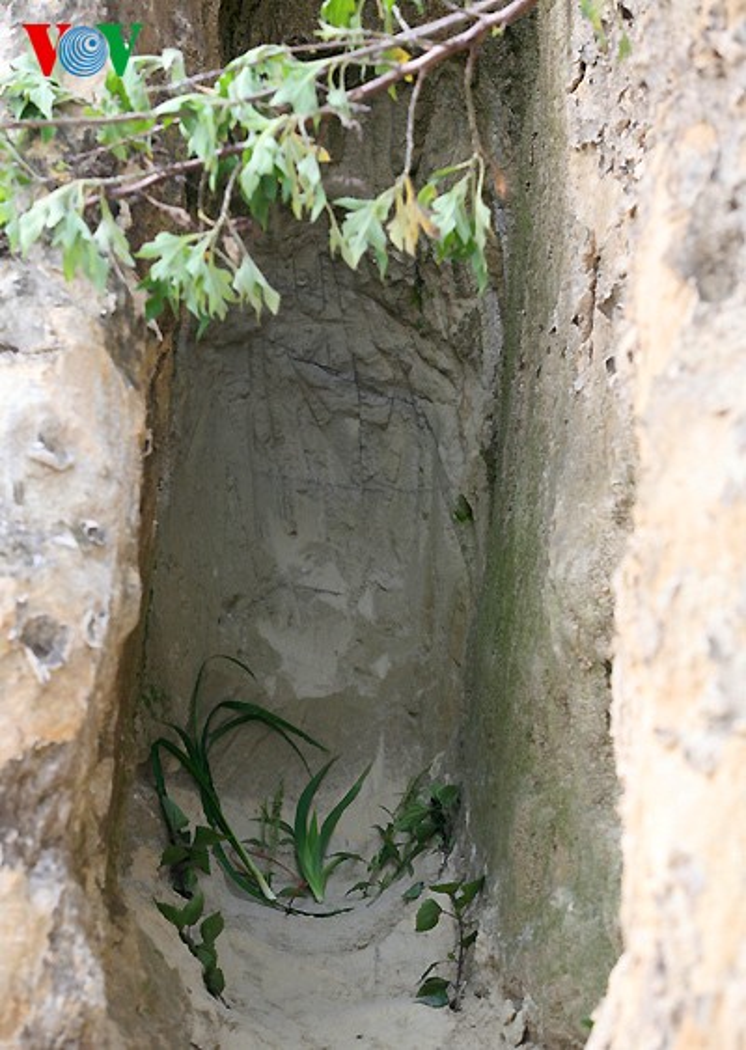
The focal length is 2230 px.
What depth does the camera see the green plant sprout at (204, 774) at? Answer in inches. 118.7 inches.
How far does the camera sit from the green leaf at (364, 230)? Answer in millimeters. 2197 millimeters.
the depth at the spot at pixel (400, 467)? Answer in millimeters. 3326 millimeters.
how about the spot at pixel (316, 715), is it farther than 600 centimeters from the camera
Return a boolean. False
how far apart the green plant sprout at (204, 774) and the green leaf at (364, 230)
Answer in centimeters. 105.4 centimeters.
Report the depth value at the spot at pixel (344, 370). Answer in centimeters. 333.1 centimeters.
